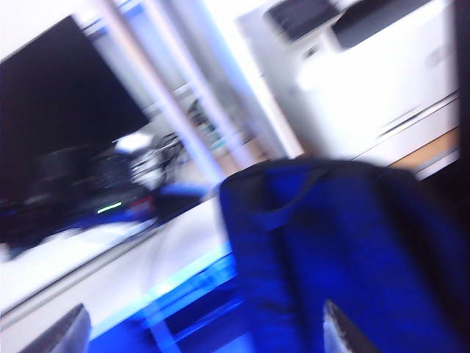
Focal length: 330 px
Input: Could you work out how far sideways the hand has to go to line up with the point at <345, 251>? Give it in centimetres. Answer in a sentence.
Output: I'd say 12.8 cm to the right.
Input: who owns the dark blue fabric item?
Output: Can't tell from a photo.
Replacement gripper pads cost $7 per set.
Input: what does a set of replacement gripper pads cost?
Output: $7
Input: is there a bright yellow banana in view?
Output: No, there's no yellow banana in view.
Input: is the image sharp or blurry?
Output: Blurry
